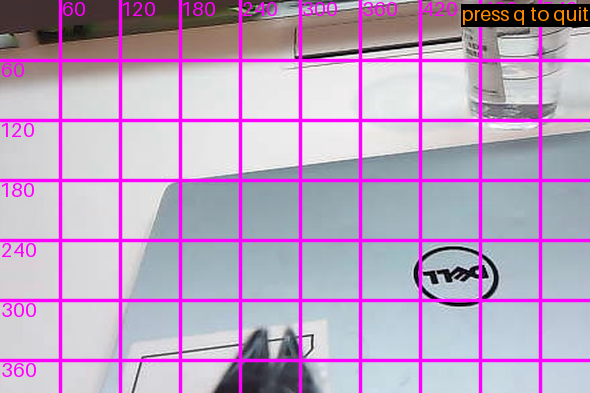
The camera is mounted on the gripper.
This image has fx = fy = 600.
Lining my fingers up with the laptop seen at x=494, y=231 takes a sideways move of 9.1 cm right.
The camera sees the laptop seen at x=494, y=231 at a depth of 31.5 cm.
